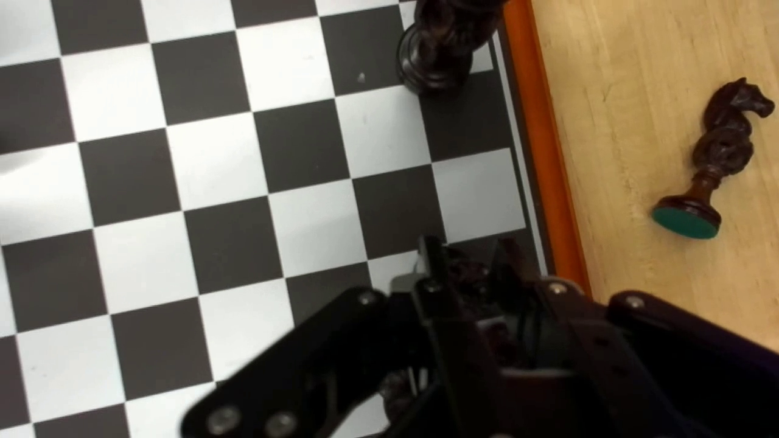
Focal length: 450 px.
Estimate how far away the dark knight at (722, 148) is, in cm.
24.2
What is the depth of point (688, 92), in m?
0.252
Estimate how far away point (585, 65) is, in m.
0.246
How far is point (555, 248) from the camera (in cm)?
22.4
